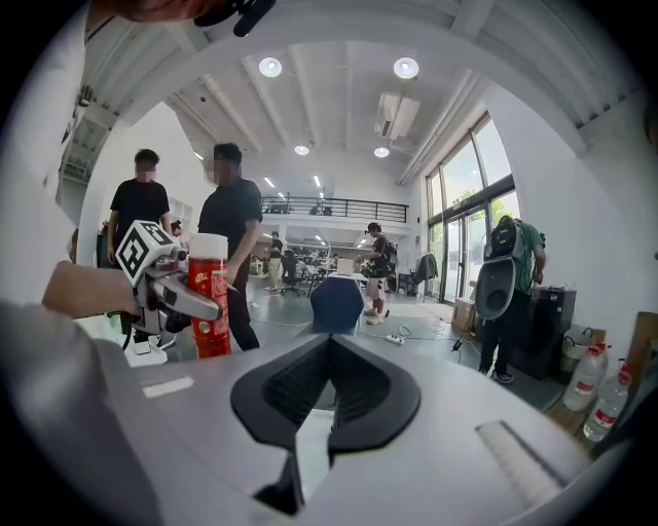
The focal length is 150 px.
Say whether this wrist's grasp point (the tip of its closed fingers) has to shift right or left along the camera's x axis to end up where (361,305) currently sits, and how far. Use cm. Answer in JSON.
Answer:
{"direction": "right", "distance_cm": 24.5}

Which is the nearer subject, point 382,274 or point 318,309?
point 318,309

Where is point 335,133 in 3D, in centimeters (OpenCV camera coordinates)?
(15.9, -475.8, 488.9)

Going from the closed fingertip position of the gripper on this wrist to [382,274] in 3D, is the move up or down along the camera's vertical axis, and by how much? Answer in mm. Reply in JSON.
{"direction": "down", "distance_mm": 190}

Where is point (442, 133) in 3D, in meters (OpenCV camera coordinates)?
(3.067, -3.506, 3.022)

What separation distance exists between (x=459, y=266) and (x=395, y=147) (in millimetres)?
4268

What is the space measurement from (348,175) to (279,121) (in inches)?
132.84

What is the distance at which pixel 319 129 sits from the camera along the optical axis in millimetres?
4793

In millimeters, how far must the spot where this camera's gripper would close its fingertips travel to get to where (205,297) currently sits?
177

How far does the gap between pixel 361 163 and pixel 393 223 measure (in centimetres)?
285.5

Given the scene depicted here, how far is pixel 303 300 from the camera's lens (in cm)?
351.2

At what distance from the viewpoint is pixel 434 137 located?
320.8cm

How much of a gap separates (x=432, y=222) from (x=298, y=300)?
15.452 feet

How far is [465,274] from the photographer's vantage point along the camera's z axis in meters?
2.951

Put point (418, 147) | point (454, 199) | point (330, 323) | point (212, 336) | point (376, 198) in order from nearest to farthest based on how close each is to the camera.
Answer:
point (212, 336) < point (330, 323) < point (454, 199) < point (418, 147) < point (376, 198)

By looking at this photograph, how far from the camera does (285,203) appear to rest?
639.2 cm

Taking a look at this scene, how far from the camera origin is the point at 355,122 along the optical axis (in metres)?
4.206

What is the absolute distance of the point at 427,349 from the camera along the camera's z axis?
1.544 m

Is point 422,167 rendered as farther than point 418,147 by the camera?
Yes

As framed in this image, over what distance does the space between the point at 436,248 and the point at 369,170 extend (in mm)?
4095

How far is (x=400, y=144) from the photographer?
435.8cm

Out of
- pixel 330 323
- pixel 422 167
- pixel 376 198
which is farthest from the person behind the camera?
pixel 376 198

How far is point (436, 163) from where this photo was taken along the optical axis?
4.004 meters

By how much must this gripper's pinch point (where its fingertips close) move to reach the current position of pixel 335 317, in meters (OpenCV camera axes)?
(0.042, 0.426, 1.129)

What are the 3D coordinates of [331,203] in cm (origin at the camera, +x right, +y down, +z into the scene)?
(0.6, -229.2, 616.1)

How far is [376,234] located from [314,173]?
198.24 inches
